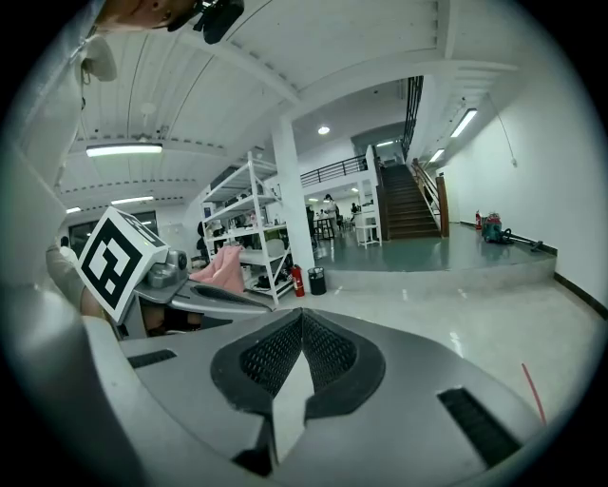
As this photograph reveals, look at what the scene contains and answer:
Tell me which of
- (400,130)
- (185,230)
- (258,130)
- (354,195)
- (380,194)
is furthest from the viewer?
(354,195)

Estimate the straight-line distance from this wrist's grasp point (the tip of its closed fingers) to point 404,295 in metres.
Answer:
1.845

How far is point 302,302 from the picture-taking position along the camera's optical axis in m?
1.749

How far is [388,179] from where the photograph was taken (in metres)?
5.012

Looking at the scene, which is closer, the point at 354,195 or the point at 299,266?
the point at 299,266

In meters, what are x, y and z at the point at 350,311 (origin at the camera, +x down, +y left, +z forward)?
(0.753, -0.495, 1.403)

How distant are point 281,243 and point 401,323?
166.1cm

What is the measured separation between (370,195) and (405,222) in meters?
4.519

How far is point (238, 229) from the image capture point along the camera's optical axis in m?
2.099

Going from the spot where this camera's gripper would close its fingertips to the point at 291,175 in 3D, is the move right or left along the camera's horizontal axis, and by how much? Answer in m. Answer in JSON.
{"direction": "left", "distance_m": 0.166}

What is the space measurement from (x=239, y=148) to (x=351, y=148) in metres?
6.357

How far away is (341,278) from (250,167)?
5.987 feet

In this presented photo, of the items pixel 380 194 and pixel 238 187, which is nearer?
pixel 238 187

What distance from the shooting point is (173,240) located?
4164mm

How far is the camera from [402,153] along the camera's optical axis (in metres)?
5.696

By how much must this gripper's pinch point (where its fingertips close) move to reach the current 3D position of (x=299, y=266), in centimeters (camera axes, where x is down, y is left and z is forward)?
(30.5, 4.9, 186.3)

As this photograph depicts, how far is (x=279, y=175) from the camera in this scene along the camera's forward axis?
190.1cm

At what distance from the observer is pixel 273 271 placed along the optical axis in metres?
1.933

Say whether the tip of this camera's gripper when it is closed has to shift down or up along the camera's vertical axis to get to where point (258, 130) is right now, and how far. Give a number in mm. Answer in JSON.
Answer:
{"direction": "up", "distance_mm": 1907}

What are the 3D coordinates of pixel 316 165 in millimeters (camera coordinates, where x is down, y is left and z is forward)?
(-4355, -748, 7620)

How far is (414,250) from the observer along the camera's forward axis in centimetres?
199.1

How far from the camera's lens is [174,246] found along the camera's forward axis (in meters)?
4.188

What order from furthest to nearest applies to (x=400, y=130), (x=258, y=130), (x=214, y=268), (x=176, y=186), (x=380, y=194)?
1. (x=400, y=130)
2. (x=176, y=186)
3. (x=380, y=194)
4. (x=258, y=130)
5. (x=214, y=268)

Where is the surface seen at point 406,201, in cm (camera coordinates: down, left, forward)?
(-118.7, -304.2, 365.1)

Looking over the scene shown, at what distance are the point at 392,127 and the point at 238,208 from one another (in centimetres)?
805.7

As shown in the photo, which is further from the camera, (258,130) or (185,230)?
(185,230)

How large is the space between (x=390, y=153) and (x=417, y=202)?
4.481 m
